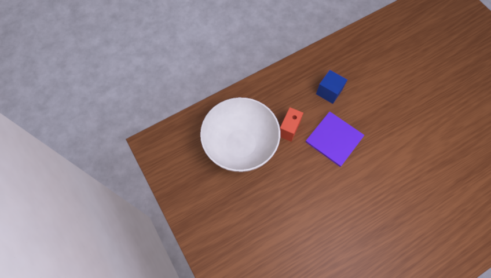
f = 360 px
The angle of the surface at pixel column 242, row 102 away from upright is 15 degrees.
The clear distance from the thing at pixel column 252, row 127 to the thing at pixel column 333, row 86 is 6 inches.
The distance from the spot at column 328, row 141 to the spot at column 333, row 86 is 5 inches.
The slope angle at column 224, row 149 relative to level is 14 degrees.
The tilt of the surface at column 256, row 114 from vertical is 33 degrees.
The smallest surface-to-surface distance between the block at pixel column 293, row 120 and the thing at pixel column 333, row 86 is 4 inches.
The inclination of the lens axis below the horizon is 68 degrees.
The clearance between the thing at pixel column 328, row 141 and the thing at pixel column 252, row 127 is 3 inches.
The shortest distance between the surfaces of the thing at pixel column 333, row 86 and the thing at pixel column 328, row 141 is 1 inch.
